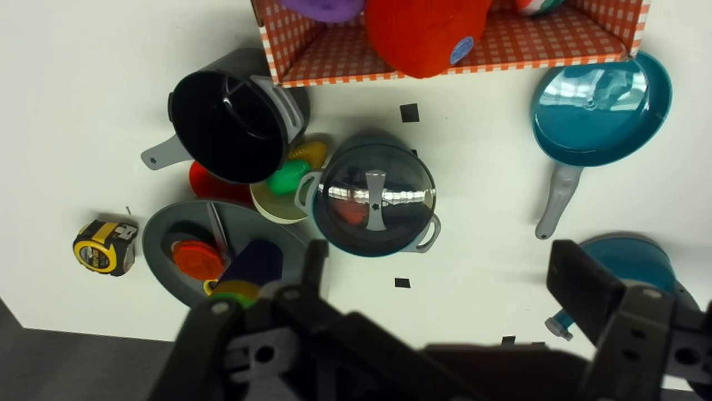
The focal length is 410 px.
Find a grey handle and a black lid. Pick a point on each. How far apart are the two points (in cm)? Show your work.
Grey handle: at (567, 173), depth ≈ 41.8 cm
Black lid: at (374, 199), depth ≈ 38.1 cm
Offset in the image plane ≈ 20.1 cm
Depth offset = 41.8 − 38.1 = 3.7 cm
Total distance = √(offset in the image plane² + depth offset²) = √(20.1² + 3.7²) = 20.4 cm
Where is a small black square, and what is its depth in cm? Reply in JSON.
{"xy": [401, 282], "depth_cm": 57.7}
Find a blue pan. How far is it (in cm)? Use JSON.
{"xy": [602, 102], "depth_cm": 38.8}
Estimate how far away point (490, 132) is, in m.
0.431
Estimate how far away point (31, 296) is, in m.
0.710
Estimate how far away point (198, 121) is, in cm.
40.9
